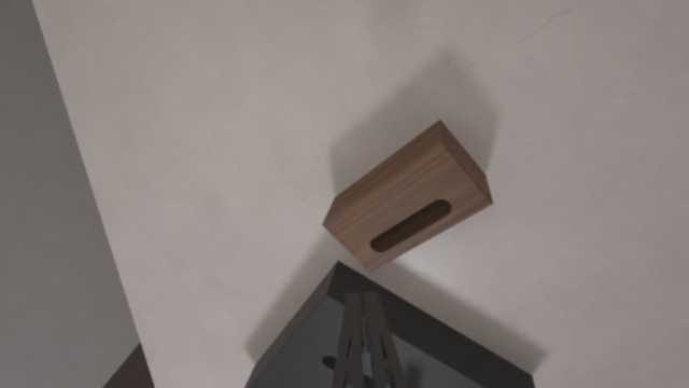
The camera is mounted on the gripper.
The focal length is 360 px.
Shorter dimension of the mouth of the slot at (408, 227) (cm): 1 cm
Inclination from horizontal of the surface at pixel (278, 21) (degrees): 0°
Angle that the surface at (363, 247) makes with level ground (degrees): 0°
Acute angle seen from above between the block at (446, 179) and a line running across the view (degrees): 44°
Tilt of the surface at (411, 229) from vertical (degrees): 1°
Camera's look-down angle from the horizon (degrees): 57°
